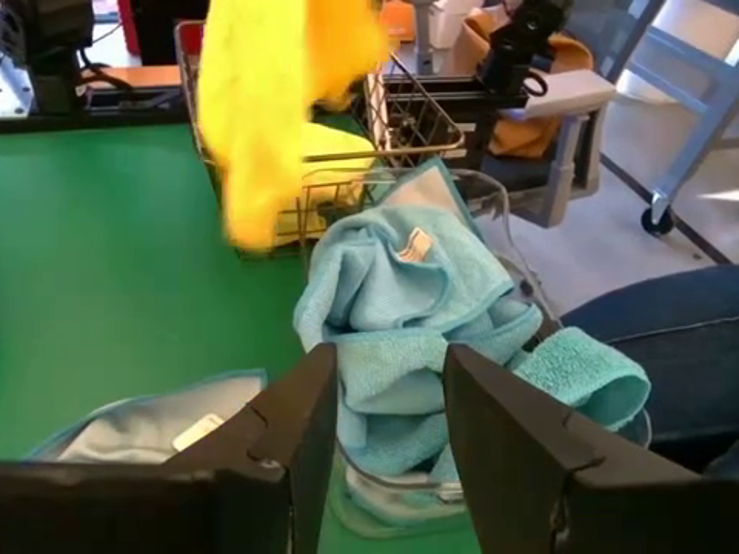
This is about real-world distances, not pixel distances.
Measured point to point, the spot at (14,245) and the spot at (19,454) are 21 cm apart.
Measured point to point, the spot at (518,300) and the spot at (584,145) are 95 cm apart.
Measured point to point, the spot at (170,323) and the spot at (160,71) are 45 cm apart.
